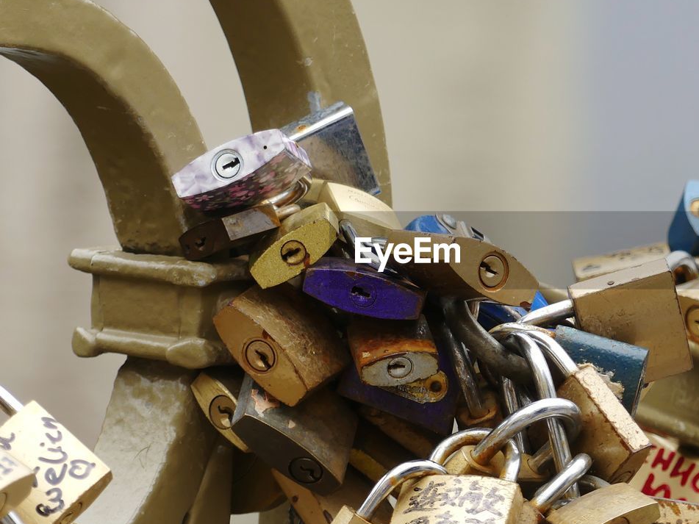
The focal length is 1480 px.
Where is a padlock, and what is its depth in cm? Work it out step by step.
Position in the image: (628, 313)
Endpoints: (533, 311), (683, 332)
Size in the image = sqrt((683 - 533)**2 + (332 - 311)**2) = 151 px
Physical size ~ 5.3 cm
Depth = focal length * physical size / size in the image = 1480 * 5.3 / 151 = 51.9 cm
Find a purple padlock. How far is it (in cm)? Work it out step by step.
Position in the image: (242, 172)
Endpoints: (176, 192), (306, 153)
Size in the image = sqrt((306 - 176)**2 + (192 - 153)**2) = 136 px
Physical size ~ 4.6 cm
Depth = focal length * physical size / size in the image = 1480 * 4.6 / 136 = 50.1 cm
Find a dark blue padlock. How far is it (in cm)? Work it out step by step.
Position in the image: (362, 289)
Endpoints: (305, 274), (423, 306)
Size in the image = sqrt((423 - 305)**2 + (306 - 274)**2) = 122 px
Physical size ~ 4.0 cm
Depth = focal length * physical size / size in the image = 1480 * 4.0 / 122 = 48.5 cm
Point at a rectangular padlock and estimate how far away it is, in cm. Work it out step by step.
Position in the image: (281, 341)
Endpoints: (226, 304), (335, 376)
Size in the image = sqrt((335 - 226)**2 + (376 - 304)**2) = 131 px
Physical size ~ 4.4 cm
Depth = focal length * physical size / size in the image = 1480 * 4.4 / 131 = 49.7 cm
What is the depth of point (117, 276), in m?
0.548
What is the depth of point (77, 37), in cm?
49.1
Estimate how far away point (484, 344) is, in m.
0.493
